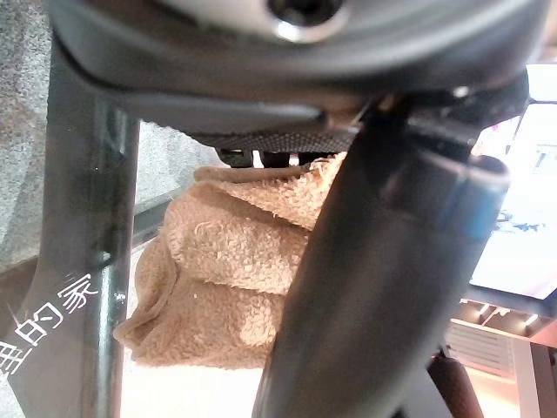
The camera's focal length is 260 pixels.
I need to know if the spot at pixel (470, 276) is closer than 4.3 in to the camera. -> yes
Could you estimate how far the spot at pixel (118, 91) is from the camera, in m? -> 0.055 m
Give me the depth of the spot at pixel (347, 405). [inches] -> 2.8 in
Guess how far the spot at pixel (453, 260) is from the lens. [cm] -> 6.1 cm
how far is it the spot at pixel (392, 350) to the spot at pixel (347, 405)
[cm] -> 2.1 cm
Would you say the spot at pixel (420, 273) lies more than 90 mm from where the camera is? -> no
